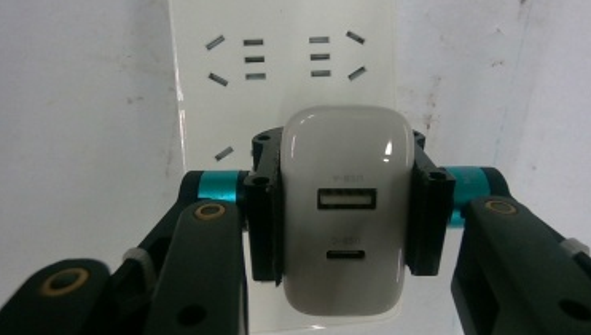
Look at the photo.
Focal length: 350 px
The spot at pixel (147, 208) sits 164 millimetres from the camera.
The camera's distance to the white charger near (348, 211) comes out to 93 millimetres.
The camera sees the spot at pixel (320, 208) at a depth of 94 millimetres.
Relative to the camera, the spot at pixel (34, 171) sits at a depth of 161 millimetres.
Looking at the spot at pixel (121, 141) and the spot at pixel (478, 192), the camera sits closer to the spot at pixel (478, 192).
